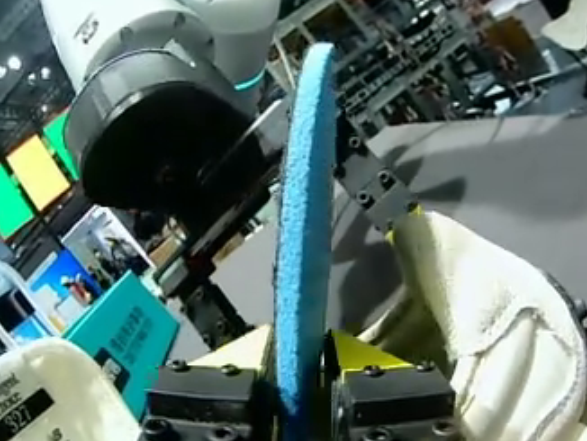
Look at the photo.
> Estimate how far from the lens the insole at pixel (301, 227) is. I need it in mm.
approx. 91 mm
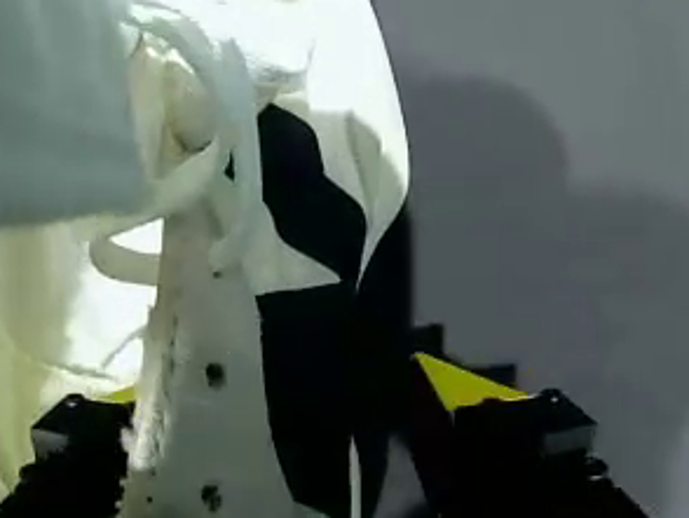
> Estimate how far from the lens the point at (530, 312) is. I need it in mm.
approx. 159 mm
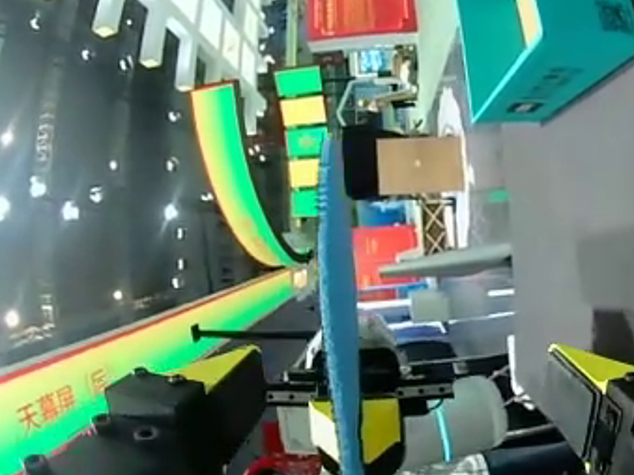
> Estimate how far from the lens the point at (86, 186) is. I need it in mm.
approx. 5120 mm
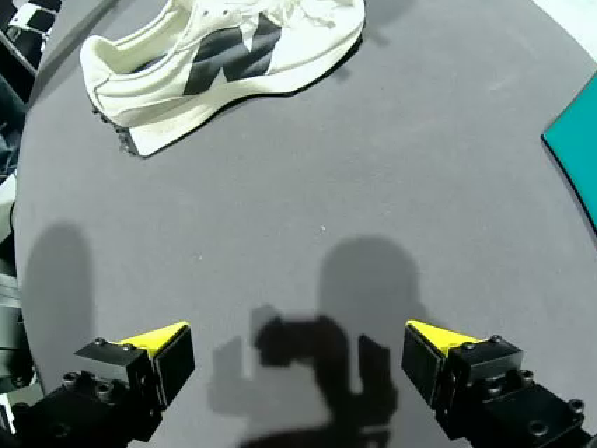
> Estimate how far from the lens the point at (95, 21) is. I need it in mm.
approx. 392 mm
